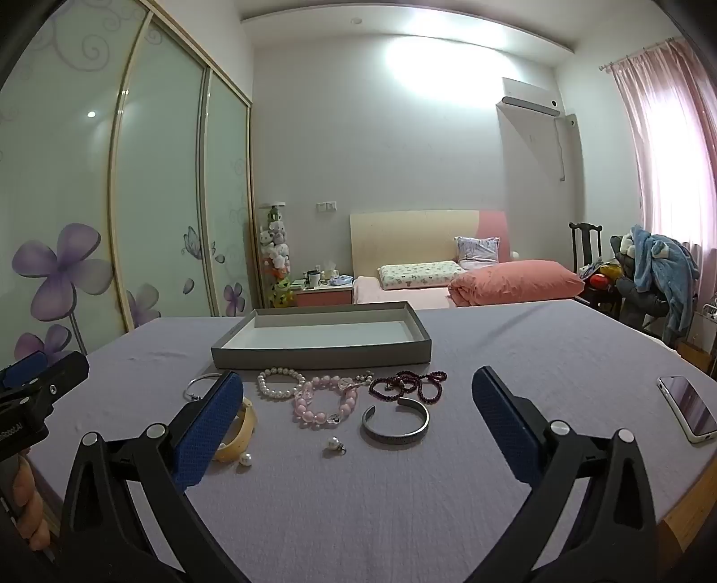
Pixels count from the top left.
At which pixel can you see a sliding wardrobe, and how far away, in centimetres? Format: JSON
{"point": [135, 202], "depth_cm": 89.6}
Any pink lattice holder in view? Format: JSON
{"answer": false}
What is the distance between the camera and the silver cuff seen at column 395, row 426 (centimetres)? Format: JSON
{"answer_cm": 24.9}
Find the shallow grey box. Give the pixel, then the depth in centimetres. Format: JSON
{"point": [322, 354], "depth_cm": 36.5}
